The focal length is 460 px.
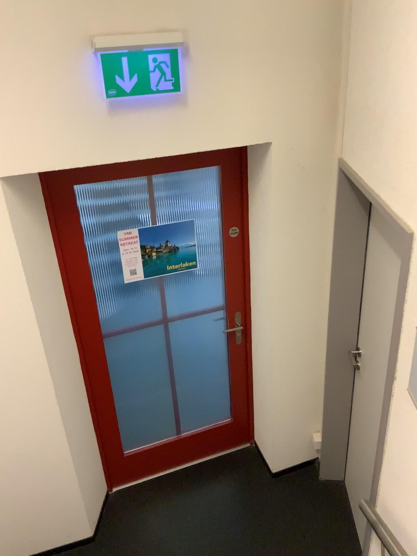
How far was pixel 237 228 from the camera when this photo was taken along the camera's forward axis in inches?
101

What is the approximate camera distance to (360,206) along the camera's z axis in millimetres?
2141

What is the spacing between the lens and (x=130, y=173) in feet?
7.41

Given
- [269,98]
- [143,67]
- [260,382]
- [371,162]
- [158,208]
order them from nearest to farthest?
[371,162] → [143,67] → [269,98] → [158,208] → [260,382]

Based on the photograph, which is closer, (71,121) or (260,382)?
(71,121)

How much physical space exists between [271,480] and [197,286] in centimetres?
135

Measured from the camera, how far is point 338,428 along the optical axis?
2752mm

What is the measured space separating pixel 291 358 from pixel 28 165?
1.72 m

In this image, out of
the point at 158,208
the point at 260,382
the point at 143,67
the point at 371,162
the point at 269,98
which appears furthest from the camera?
the point at 260,382

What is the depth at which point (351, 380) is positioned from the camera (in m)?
2.59

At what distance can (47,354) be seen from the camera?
212 centimetres

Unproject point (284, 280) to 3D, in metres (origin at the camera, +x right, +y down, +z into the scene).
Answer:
(0.40, 0.04, 2.42)

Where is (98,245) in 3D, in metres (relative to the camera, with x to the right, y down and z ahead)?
(-0.56, -0.14, 2.37)

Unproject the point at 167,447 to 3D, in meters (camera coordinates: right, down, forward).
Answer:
(-0.27, 1.16, 3.05)

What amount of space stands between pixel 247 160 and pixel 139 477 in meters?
2.11

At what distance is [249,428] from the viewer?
3188mm

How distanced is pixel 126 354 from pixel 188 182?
1052 mm

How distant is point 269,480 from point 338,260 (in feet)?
5.05

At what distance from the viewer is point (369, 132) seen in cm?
163

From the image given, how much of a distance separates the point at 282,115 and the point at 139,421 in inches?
87.8

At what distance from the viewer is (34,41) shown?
1.63 m

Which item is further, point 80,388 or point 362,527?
point 80,388

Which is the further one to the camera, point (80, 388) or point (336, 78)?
point (80, 388)
